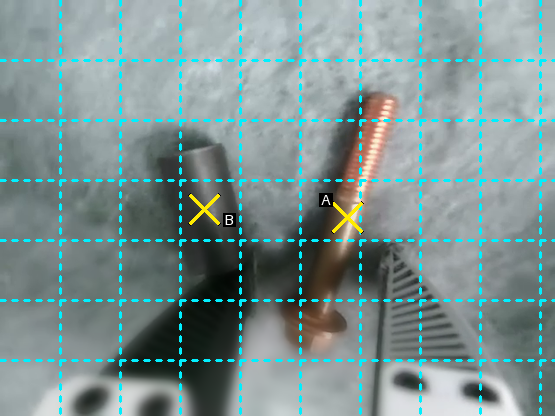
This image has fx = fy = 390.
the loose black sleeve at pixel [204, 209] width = 2 cm
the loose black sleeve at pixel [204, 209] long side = 4 cm
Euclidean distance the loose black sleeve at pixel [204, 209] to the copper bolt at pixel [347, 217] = 4 cm
